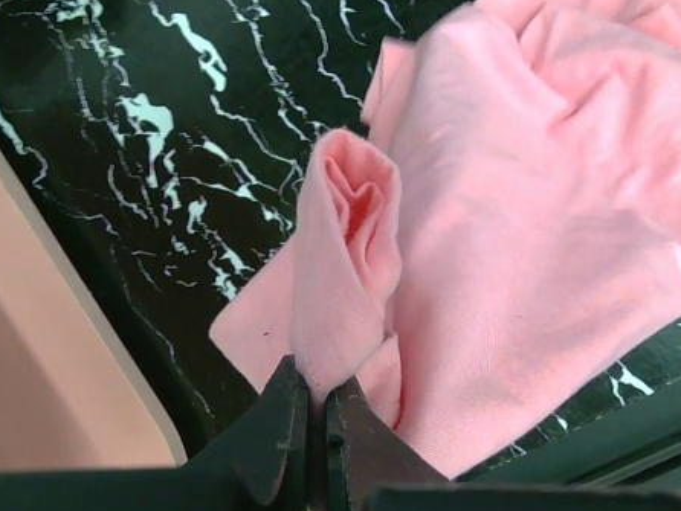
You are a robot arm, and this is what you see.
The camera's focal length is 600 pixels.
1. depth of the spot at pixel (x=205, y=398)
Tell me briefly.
Measured from the camera, the spot at pixel (x=205, y=398) is 387 millimetres away.
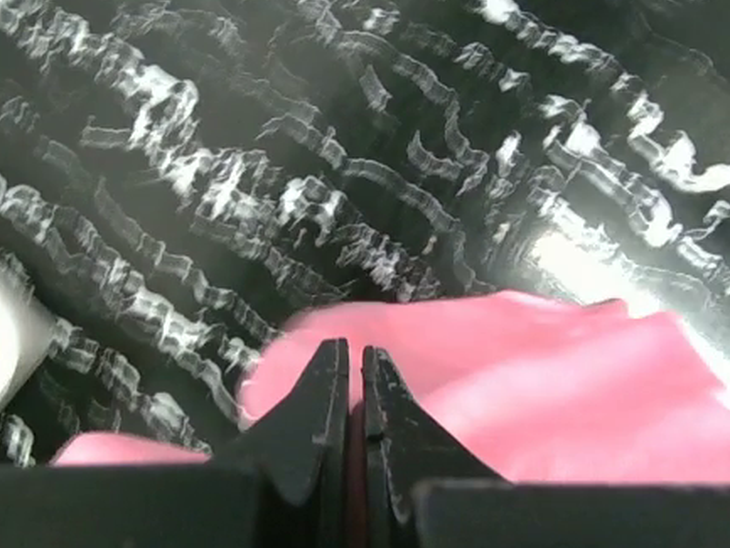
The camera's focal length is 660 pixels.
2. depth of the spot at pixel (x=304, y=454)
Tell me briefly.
Measured from the camera, the spot at pixel (x=304, y=454) is 82 millimetres away.
